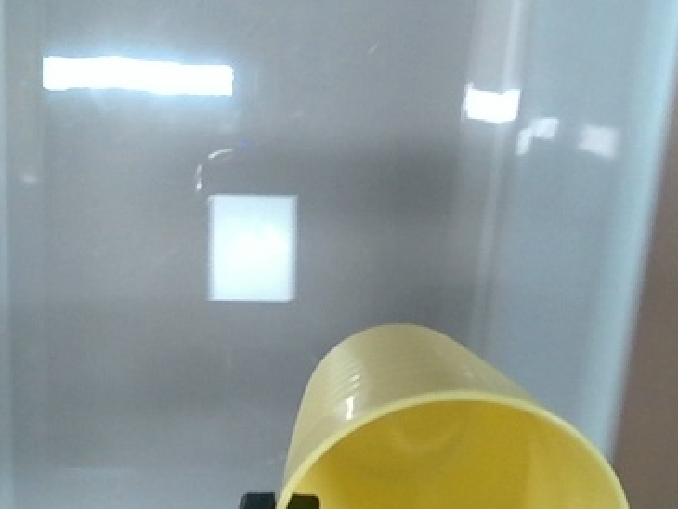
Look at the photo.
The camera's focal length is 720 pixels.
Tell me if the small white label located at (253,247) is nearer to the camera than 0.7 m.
Yes
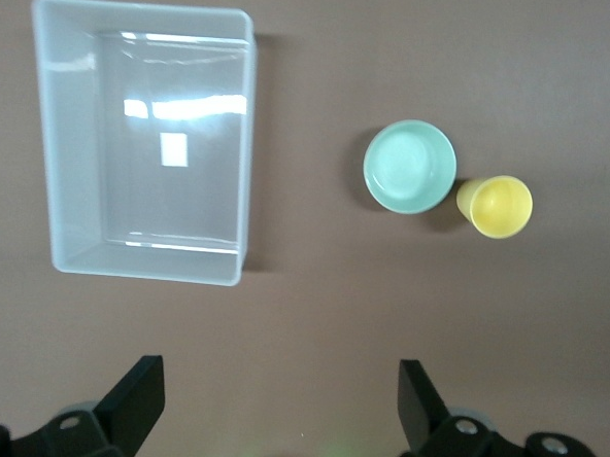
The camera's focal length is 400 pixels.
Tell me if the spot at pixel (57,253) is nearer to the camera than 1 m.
Yes
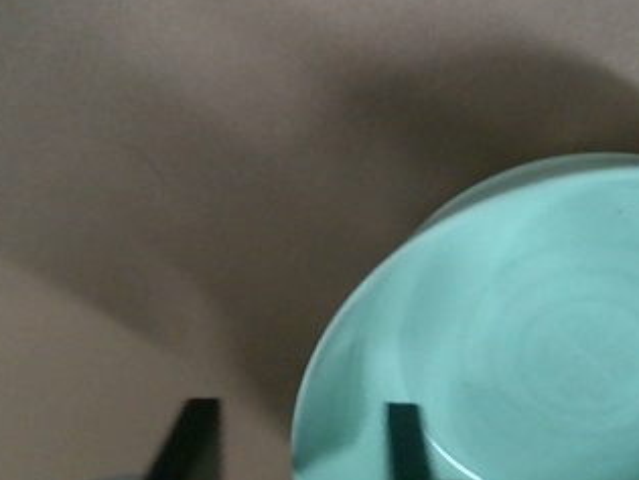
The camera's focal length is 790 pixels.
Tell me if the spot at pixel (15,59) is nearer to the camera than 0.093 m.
No
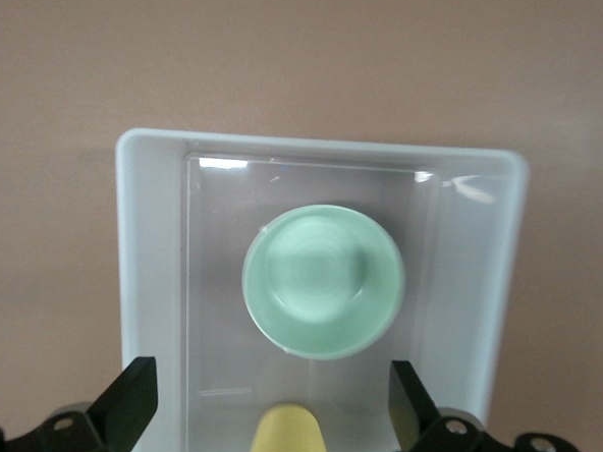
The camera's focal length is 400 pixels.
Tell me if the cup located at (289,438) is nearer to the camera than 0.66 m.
Yes
